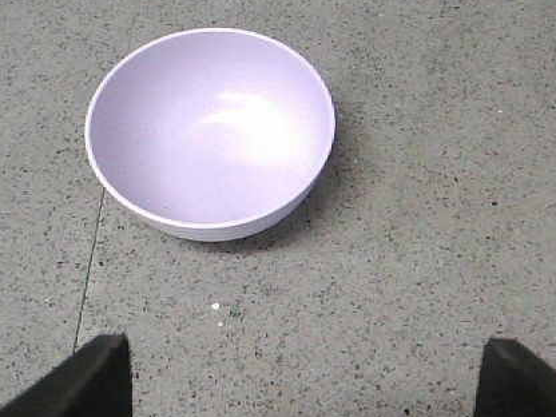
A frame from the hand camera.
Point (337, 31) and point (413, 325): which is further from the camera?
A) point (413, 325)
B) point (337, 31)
B)
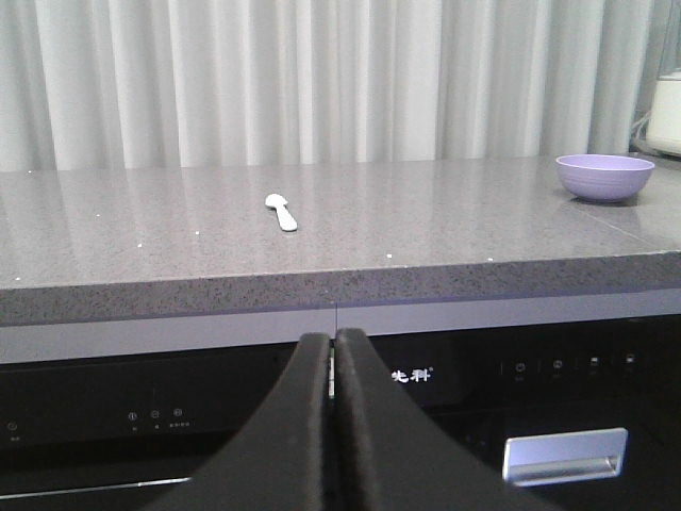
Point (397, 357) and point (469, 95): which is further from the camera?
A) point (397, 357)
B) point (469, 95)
B)
